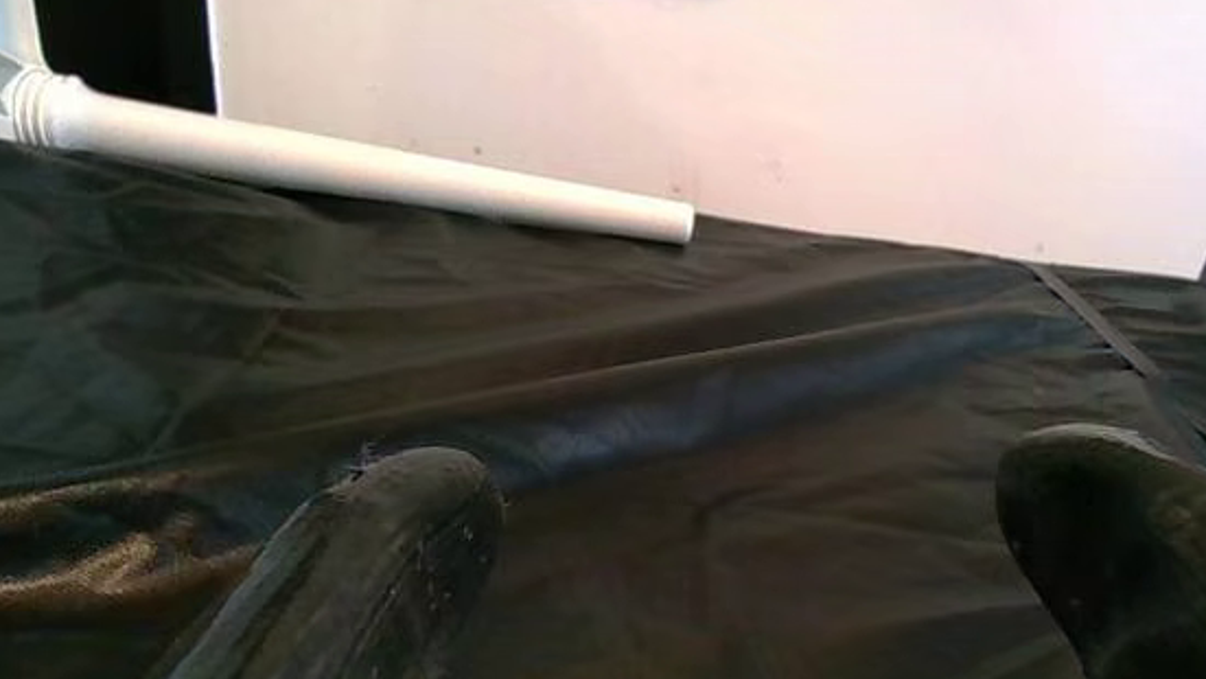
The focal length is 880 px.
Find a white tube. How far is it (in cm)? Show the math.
Position in the image: (58, 114)
Endpoints: (8, 100), (685, 243)
Size in the image = sqrt((685 - 8)^2 + (243 - 100)^2) = 692 px
Actual size: about 39.6 cm
Depth = focal length * actual size / size in the image = 880 * 39.6 / 692 = 50.4 cm
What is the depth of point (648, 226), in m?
0.571
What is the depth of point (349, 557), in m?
0.069
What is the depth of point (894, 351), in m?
0.437
